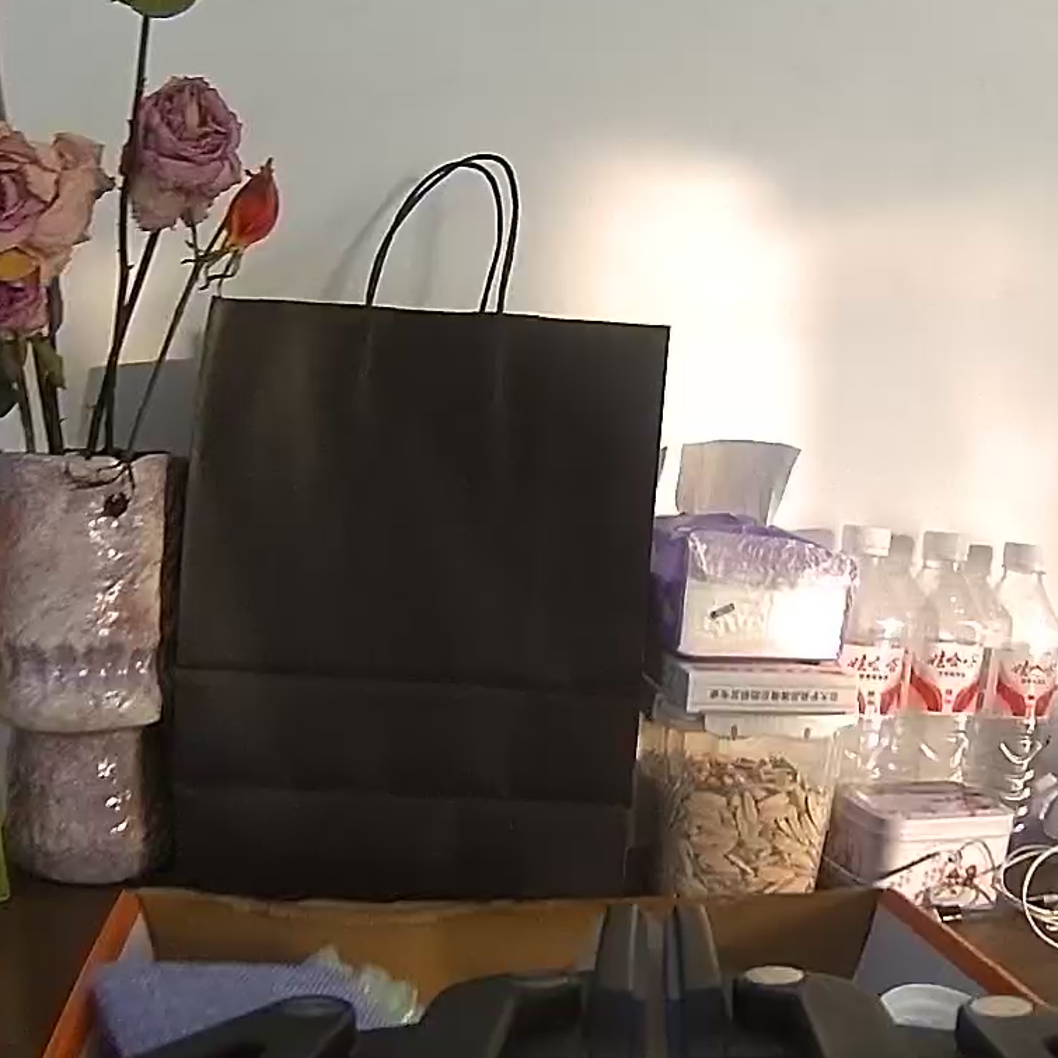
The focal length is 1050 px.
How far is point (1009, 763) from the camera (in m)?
0.727
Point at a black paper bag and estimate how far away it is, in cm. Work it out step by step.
Pixel: (418, 499)
Endpoints: (185, 511), (648, 544)
Size in pixels = √((648 - 185)² + (544 - 511)²) = 464 px
Physical size ≈ 25.1 cm
Distance = focal length · physical size / size in pixels = 1050 · 25.1 / 464 = 56.8 cm
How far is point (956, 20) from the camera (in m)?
0.657
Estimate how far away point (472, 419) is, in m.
0.543
